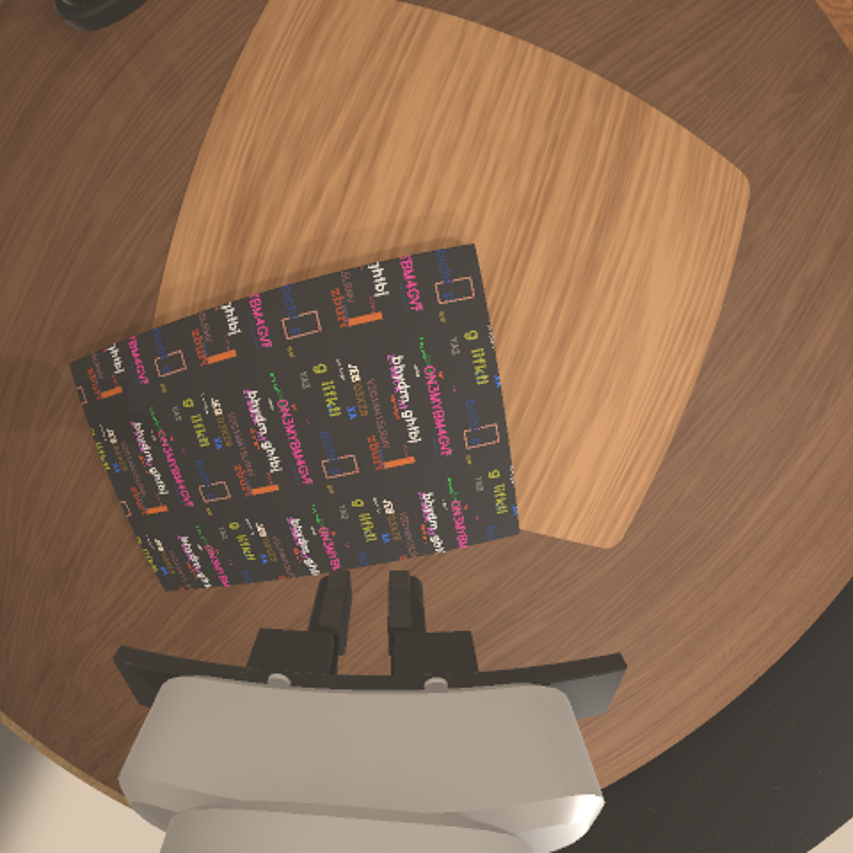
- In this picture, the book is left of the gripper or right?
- left
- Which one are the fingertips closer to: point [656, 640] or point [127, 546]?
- point [127, 546]
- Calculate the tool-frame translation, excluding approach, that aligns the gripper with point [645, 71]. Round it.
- right by 16 centimetres; up by 24 centimetres
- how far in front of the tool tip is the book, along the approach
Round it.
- 10 centimetres
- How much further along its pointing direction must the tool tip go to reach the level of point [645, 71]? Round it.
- 11 centimetres
